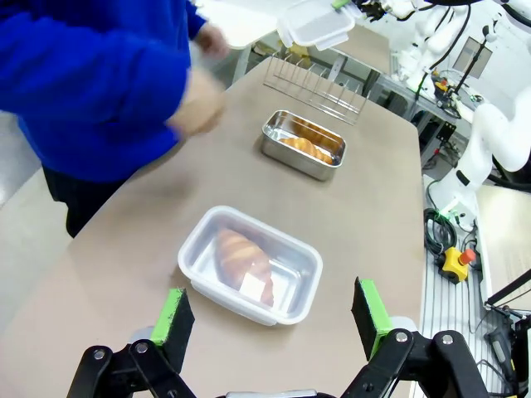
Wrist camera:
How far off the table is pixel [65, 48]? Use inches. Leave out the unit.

11.2

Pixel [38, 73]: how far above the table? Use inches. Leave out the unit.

10.5

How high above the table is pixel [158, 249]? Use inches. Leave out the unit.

0.0

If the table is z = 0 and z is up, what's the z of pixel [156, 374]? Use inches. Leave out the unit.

12.3

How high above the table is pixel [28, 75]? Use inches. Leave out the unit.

10.5

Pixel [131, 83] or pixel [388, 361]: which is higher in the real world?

pixel [388, 361]

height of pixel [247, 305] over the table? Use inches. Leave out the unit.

2.0

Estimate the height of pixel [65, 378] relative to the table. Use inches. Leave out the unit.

0.0

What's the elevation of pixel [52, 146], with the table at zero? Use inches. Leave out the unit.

3.3

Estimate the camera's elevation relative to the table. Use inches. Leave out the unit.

16.6

